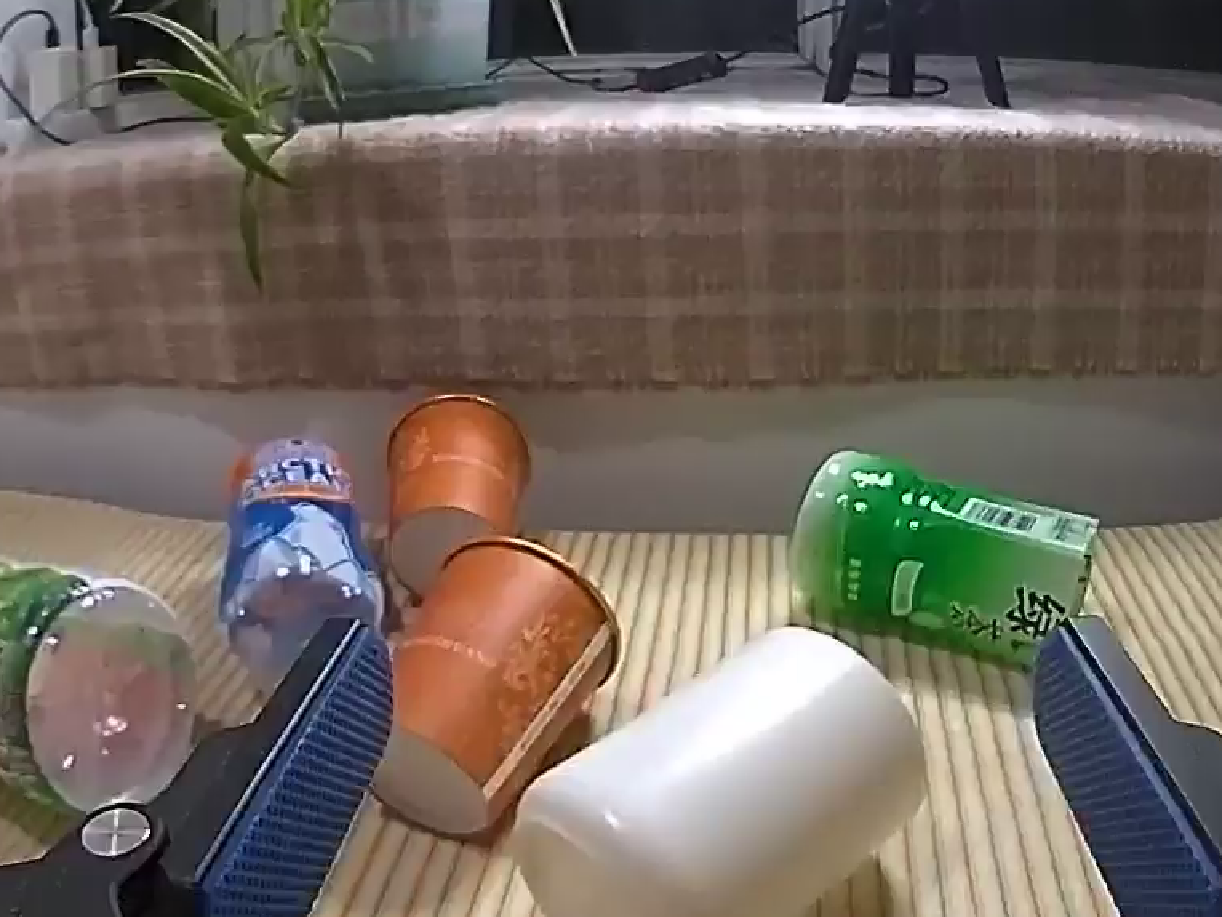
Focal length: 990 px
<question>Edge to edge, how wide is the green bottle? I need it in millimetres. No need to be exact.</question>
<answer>63 mm</answer>
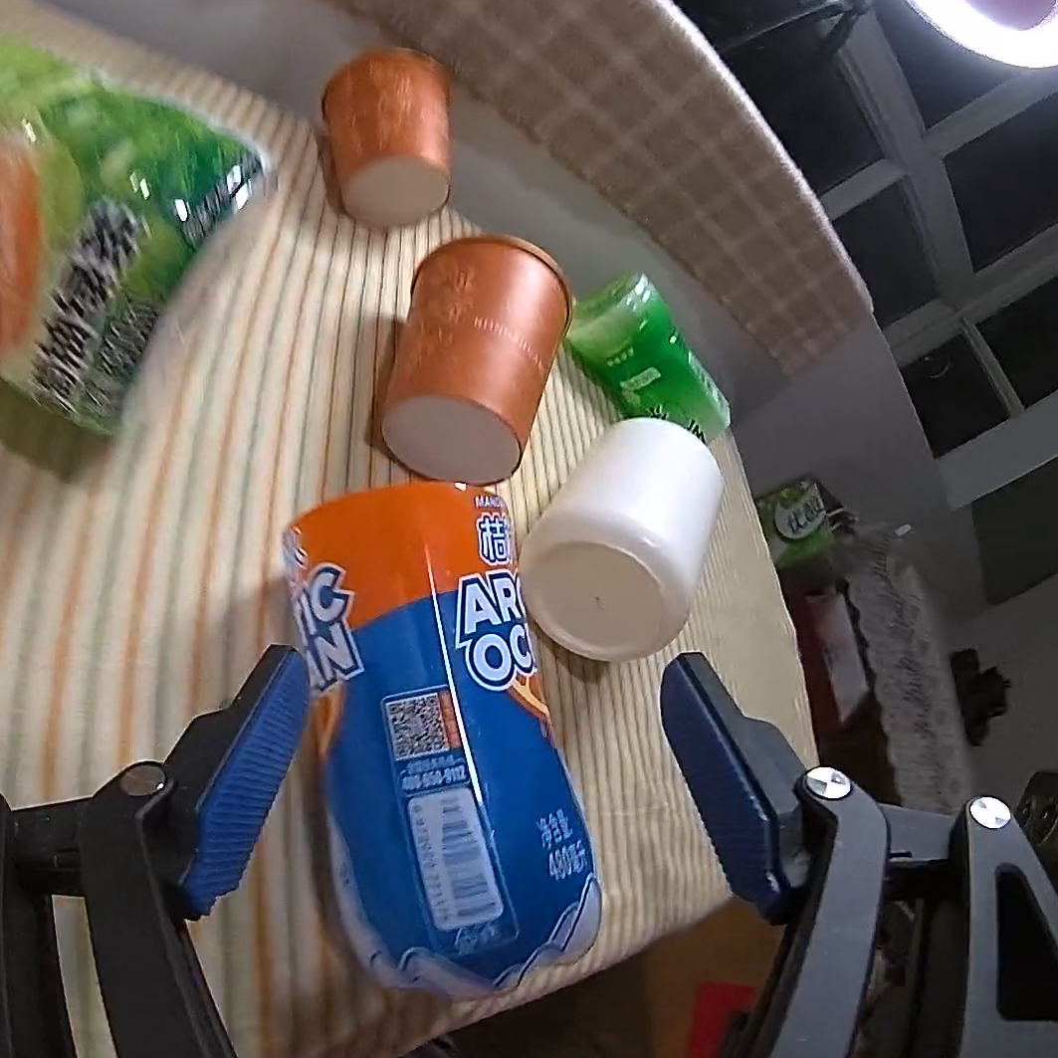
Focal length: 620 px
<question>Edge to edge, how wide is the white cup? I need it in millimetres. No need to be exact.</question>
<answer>65 mm</answer>
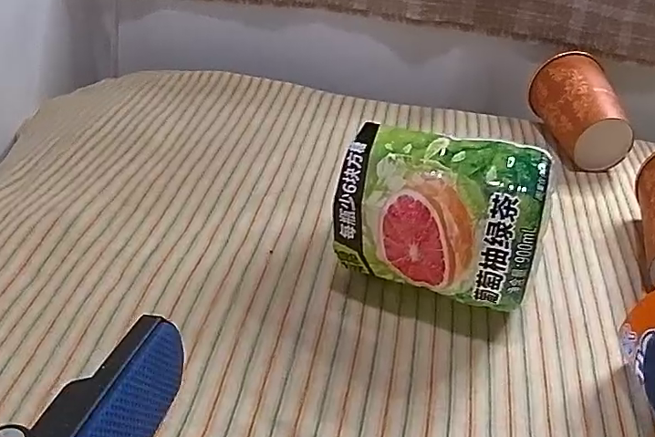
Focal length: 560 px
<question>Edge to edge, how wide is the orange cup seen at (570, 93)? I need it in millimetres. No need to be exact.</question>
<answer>61 mm</answer>
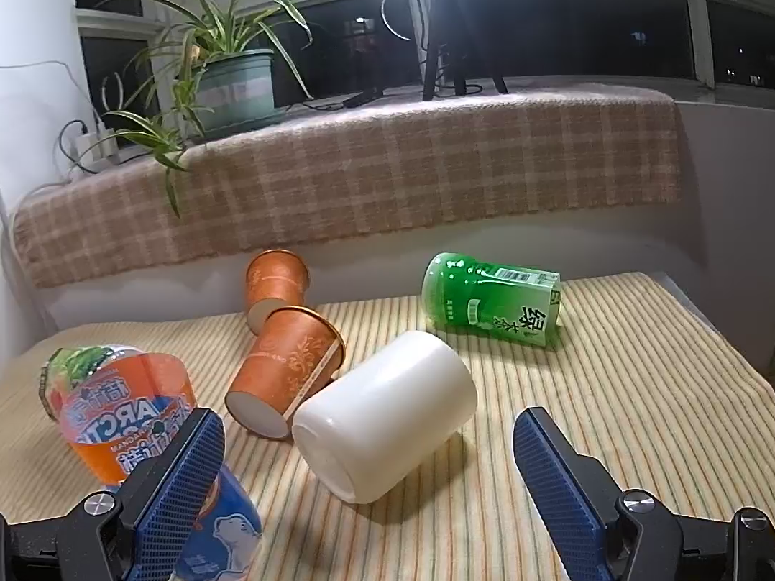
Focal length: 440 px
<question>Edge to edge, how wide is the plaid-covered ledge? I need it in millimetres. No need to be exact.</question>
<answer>137 mm</answer>
